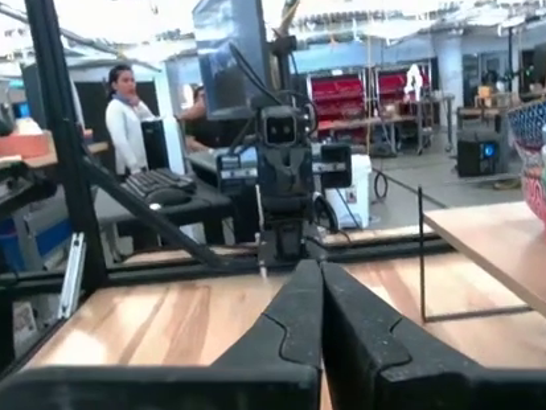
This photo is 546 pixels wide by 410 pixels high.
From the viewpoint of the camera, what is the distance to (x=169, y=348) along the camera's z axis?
574mm

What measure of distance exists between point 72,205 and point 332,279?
30.32 inches

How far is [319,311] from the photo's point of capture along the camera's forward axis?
3.06 inches

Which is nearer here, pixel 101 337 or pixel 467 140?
pixel 101 337

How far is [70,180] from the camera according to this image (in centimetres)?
75.7

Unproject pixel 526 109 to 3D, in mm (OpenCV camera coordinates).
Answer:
(224, -85, 374)

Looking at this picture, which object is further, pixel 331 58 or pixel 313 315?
pixel 331 58

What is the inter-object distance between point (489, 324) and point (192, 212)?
0.827 m

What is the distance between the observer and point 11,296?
81.1cm

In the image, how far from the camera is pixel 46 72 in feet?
2.321

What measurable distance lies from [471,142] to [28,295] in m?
4.987

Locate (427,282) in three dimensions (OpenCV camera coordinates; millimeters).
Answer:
(246, 123, 677)

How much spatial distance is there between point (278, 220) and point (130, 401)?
767 millimetres

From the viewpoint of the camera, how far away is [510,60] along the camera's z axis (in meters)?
5.098

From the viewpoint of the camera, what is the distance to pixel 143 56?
4940 millimetres

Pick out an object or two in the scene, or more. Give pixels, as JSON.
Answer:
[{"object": "person", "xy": [127, 119]}]

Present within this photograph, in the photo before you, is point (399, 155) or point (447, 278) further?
point (399, 155)

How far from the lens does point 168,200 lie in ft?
3.920
